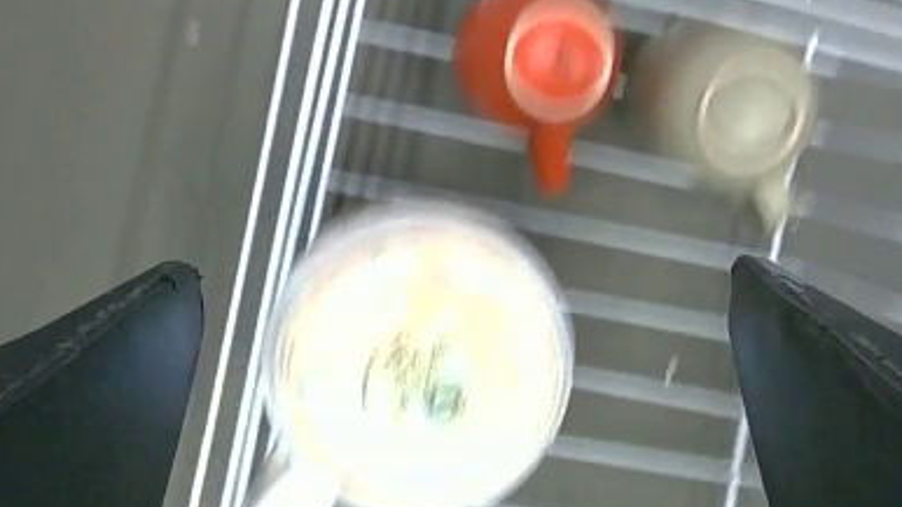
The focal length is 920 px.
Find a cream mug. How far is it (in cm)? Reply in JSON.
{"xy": [421, 337], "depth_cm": 24.9}
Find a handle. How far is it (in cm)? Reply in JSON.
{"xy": [295, 496], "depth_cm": 26.3}
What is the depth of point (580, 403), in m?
0.392
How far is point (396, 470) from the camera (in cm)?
24.7
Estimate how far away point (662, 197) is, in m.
0.402
